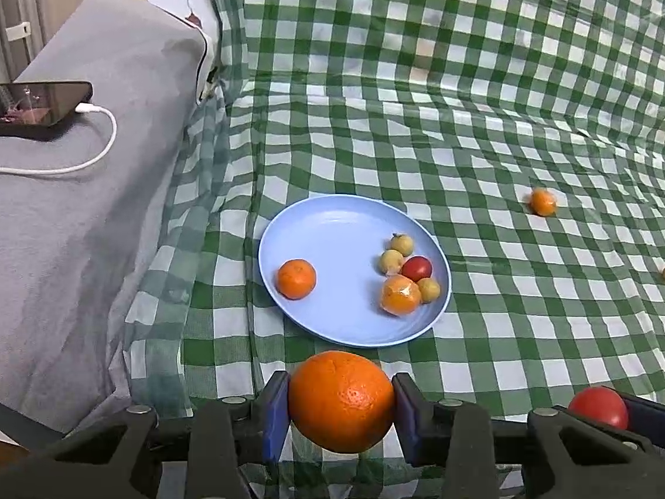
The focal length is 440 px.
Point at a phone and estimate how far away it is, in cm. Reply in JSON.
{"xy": [17, 109], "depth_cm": 27.7}
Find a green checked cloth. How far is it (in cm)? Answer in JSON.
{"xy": [532, 120], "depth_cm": 73.1}
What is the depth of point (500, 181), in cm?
60.0
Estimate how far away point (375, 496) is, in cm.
34.1
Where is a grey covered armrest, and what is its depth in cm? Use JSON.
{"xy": [40, 214], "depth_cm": 25.5}
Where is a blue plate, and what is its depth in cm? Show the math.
Pixel: (339, 231)
Edges: (267, 224), (440, 317)
Span in pixels = √((440 - 267)² + (317 - 224)²) = 196 px
True span ≈ 19.6 cm
Distance from the camera = focal length · true span / span in pixels = 440 · 19.6 / 196 = 44.0 cm
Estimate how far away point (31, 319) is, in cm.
22.7
